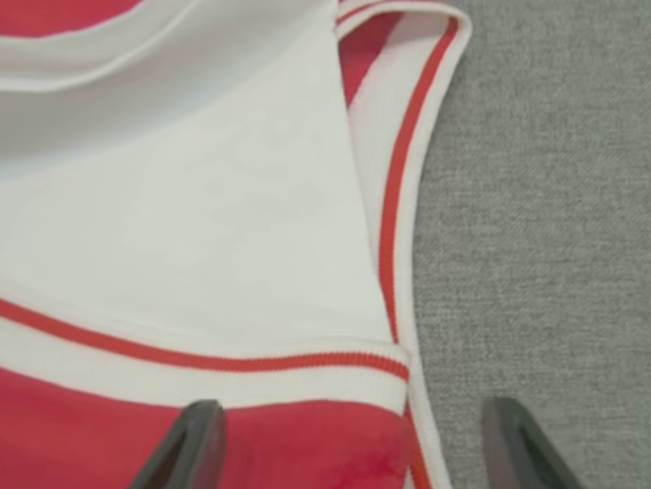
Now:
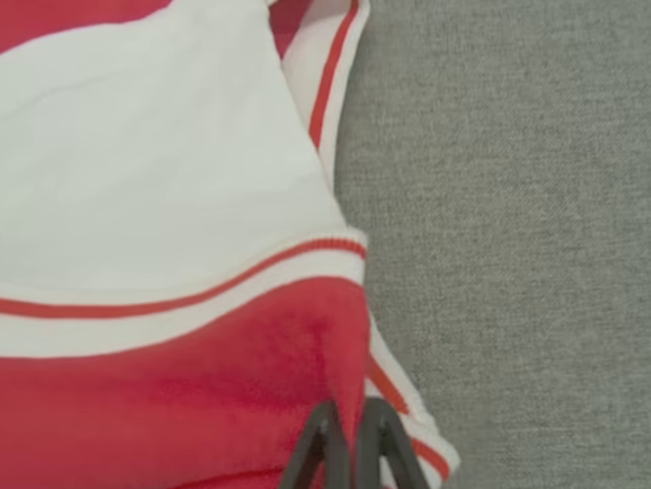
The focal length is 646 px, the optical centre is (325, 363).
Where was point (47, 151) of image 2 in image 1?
[71, 249]
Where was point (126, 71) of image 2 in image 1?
[172, 157]
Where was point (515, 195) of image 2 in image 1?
[644, 329]
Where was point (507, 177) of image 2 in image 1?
[634, 306]
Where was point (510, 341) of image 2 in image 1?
out of view
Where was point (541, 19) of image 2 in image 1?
out of view
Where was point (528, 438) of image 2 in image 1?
out of view
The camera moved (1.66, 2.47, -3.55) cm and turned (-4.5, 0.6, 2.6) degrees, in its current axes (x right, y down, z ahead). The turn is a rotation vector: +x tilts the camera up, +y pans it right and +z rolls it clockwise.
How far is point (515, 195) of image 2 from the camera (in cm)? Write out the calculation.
Match in image 1: (644, 329)
Lens distortion: small
With the camera's turn undone = (644, 329) rotated by (4.5, -0.6, -2.6) degrees = (635, 264)
Disparity in x = 635 - 515 = 120 px
Pixels from centre = 635 - 325 = 310 px
Depth = (focal length × move right - pixels from centre × move ahead) / disparity = (646 × 1.66 - 310 × (-3.55)) / 120 = (1072.36 - (-1100.5)) / 120 = 2172.86 / 120 = 18.1 cm
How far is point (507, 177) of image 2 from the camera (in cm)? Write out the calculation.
Match in image 1: (634, 306)
Lens distortion: small
With the camera's turn undone = (634, 306) rotated by (4.5, -0.6, -2.6) degrees = (625, 241)
Disparity in x = 625 - 507 = 118 px
Pixels from centre = 625 - 325 = 300 px
Depth = (focal length × move right - pixels from centre × move ahead) / disparity = (646 × 1.66 - 300 × (-3.55)) / 118 = (1072.36 - (-1065)) / 118 = 2137.36 / 118 = 18.1 cm
